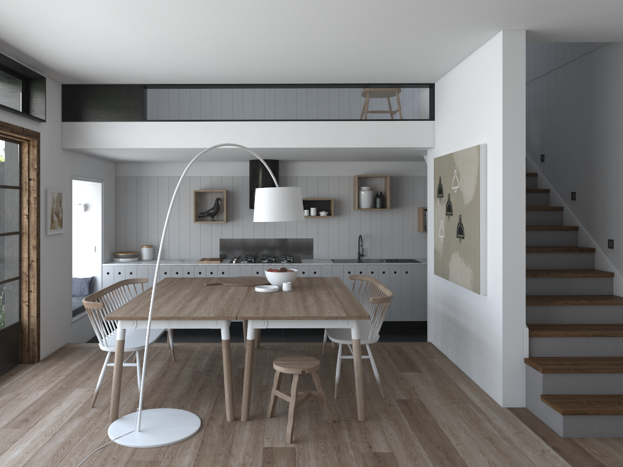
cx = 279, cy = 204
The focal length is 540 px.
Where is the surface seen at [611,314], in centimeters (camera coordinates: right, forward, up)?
(268, 435, -88)

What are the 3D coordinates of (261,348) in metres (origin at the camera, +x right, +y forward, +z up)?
(-0.20, 5.72, -1.53)

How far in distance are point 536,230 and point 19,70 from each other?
16.7ft

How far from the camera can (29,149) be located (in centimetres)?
521

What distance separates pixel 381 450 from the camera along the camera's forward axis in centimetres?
335

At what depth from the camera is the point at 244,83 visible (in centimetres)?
579

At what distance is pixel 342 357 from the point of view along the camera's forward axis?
427 centimetres

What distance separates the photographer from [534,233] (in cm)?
517

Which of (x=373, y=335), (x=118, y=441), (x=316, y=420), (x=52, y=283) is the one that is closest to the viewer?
(x=118, y=441)

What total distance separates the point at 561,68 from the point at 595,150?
3.54 feet

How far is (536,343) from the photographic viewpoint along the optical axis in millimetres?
4071

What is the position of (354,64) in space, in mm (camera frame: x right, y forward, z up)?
(689, 5044, 1314)

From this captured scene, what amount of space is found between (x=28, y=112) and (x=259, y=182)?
9.99 ft

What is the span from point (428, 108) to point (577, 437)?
11.5 ft

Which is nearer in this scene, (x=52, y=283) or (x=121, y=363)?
(x=121, y=363)

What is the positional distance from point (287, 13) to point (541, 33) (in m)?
2.01

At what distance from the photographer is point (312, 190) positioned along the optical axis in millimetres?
7718

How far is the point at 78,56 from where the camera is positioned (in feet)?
15.6

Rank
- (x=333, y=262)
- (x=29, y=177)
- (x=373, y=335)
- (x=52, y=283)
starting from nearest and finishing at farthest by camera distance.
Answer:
(x=373, y=335)
(x=29, y=177)
(x=52, y=283)
(x=333, y=262)

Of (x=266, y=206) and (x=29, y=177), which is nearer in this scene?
(x=266, y=206)

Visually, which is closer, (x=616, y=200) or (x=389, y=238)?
(x=616, y=200)

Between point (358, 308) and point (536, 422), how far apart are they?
1.45 meters

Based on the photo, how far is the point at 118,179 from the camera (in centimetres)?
772
